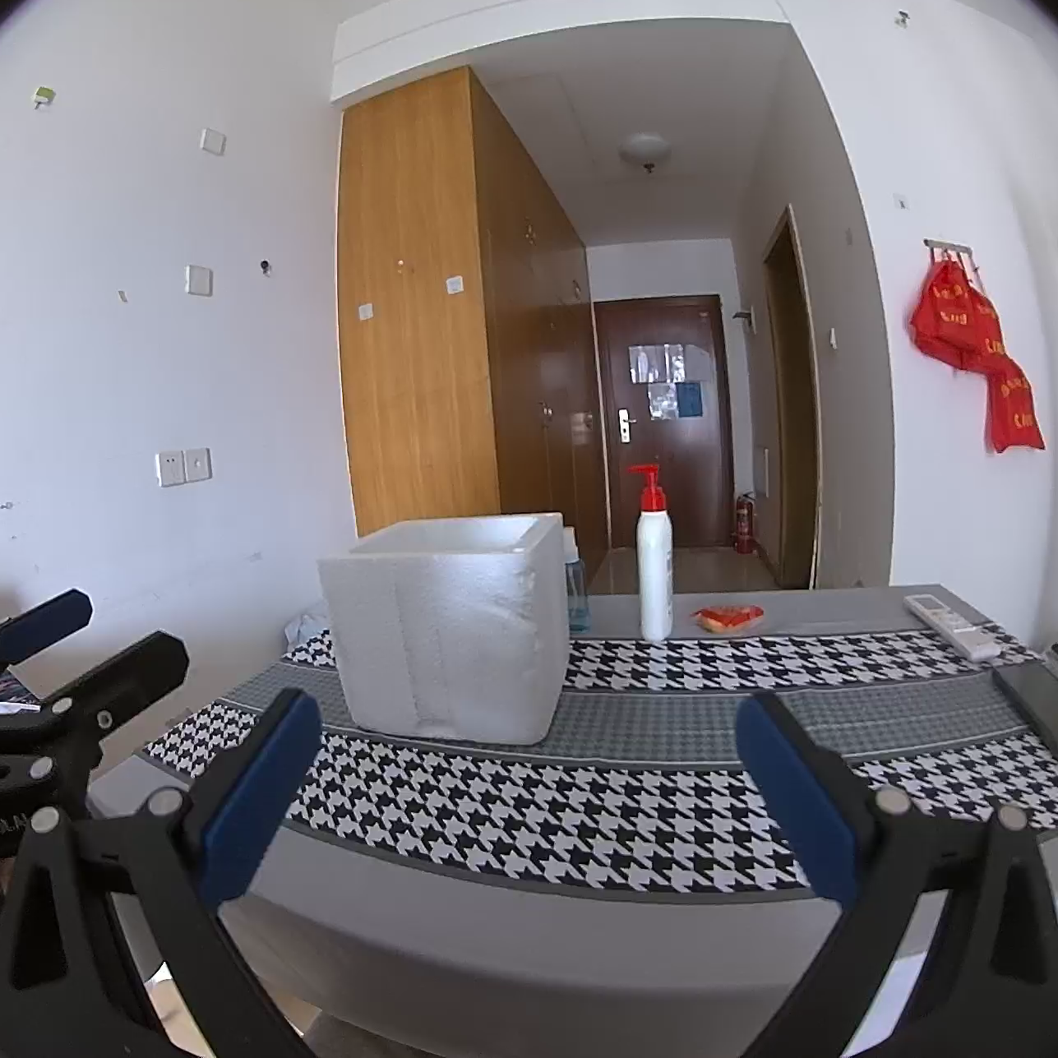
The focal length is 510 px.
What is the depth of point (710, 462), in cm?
376.9
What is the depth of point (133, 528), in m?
0.931
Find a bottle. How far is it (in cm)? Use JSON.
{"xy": [656, 529], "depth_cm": 53.7}
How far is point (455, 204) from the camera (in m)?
1.447
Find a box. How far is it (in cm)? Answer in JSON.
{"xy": [445, 614], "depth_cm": 36.6}
